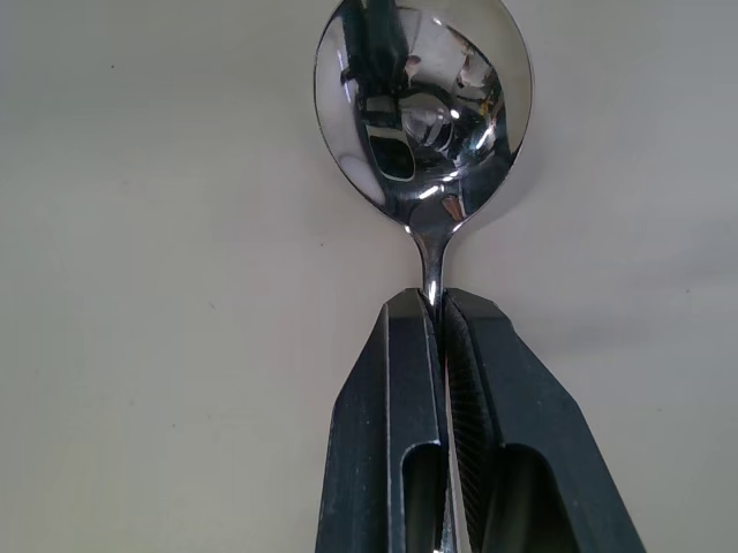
the spot at pixel [589, 330] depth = 10 cm
depth at the metal spoon at [423, 104] = 10 cm
the spot at pixel [532, 116] distance to camera = 10 cm
